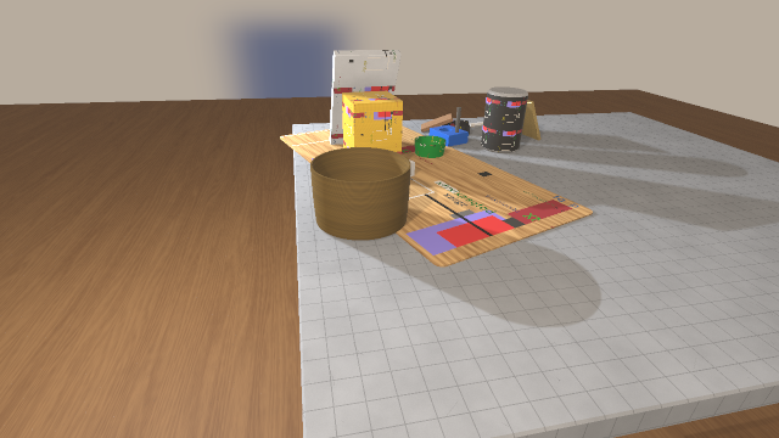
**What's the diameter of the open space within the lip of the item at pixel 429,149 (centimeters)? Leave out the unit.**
5.6

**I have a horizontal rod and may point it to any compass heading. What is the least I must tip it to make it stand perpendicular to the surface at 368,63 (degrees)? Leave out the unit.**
26

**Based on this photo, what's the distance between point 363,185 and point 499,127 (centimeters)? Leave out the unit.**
40.6

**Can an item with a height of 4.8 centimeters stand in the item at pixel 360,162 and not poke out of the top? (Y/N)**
Y

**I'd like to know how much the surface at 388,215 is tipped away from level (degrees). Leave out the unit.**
88

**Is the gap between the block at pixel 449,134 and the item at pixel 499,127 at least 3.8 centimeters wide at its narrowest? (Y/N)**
N

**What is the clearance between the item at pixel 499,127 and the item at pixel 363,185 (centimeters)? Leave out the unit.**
29.9

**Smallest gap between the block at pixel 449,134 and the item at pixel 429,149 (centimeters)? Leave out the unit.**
2.8

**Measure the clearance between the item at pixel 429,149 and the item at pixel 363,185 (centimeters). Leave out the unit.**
19.3

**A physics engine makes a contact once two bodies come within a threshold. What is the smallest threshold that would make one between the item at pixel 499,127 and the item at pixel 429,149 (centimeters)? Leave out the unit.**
8.3

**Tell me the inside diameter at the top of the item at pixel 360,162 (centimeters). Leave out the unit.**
11.8

